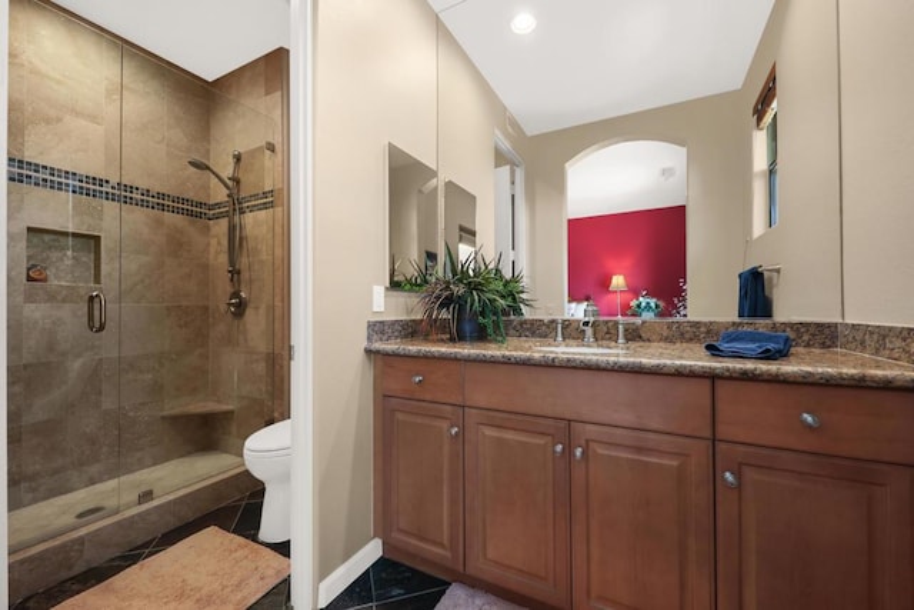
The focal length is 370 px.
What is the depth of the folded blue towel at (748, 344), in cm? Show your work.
Edges: (705, 344), (791, 348)
True size ≈ 26.1 cm
Size in the image = sqrt((791 - 705)^2 + (348 - 344)^2) = 86 px
Distance = focal length * true size / size in the image = 370 * 26.1 / 86 = 112.3 cm
